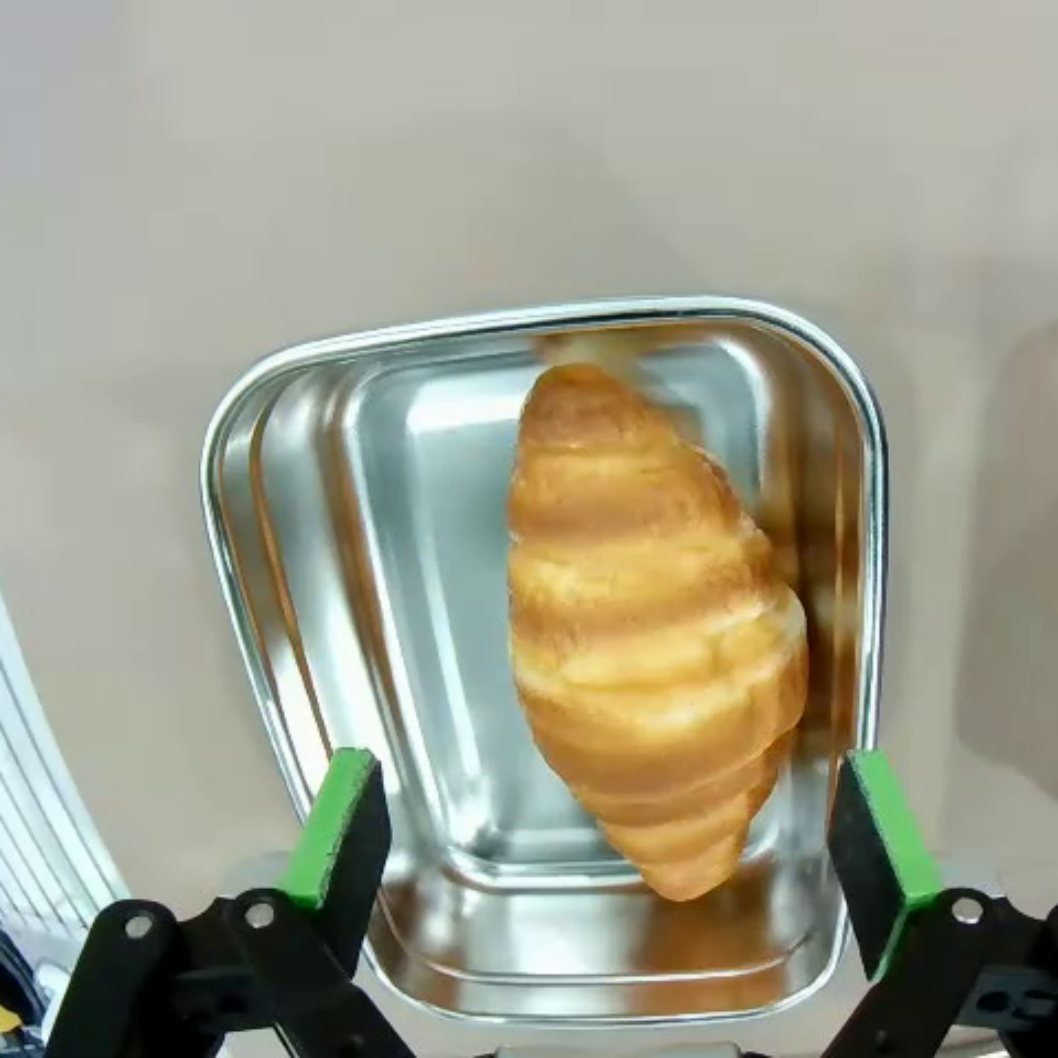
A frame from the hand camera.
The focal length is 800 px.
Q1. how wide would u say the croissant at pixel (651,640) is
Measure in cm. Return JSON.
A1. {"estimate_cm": 7}

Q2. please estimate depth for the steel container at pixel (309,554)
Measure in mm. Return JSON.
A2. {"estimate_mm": 177}

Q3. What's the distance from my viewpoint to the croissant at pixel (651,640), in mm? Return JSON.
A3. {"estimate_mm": 162}

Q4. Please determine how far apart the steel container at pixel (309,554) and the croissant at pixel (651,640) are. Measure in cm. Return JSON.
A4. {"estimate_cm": 8}

